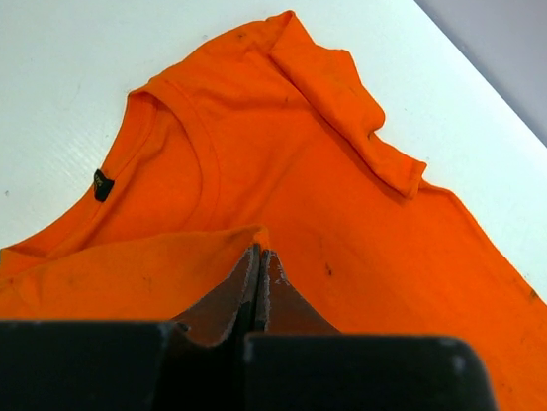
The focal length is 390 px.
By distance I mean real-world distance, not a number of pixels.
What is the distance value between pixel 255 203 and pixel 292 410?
297mm

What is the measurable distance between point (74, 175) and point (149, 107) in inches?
3.03

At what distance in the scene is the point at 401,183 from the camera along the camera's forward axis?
0.35m

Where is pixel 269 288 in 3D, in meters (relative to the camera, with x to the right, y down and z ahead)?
(-0.001, 0.022, 0.101)

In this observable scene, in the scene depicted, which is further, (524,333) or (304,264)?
(524,333)

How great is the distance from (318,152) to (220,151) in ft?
0.29

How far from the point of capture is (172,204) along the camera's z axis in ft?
1.01

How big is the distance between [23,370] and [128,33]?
0.34 meters

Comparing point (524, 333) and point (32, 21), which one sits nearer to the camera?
point (32, 21)

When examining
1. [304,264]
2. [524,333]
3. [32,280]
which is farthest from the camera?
[524,333]

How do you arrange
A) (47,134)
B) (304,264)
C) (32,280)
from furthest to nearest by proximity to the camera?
1. (304,264)
2. (47,134)
3. (32,280)

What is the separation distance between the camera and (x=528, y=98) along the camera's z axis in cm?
41.6

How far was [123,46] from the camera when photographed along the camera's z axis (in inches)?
12.29

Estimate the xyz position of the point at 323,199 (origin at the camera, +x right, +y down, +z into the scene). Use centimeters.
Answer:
(4.5, -0.5, 34.7)

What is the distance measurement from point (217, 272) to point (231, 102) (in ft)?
0.46

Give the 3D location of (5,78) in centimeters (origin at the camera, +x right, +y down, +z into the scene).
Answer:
(-19.6, -9.2, 28.4)

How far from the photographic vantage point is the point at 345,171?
0.36 metres

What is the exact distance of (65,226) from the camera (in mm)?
280

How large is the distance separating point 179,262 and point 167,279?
1.5 centimetres

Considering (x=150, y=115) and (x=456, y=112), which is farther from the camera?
(x=456, y=112)

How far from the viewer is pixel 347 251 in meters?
0.35

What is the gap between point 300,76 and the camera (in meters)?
0.33

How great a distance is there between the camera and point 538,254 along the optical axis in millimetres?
421
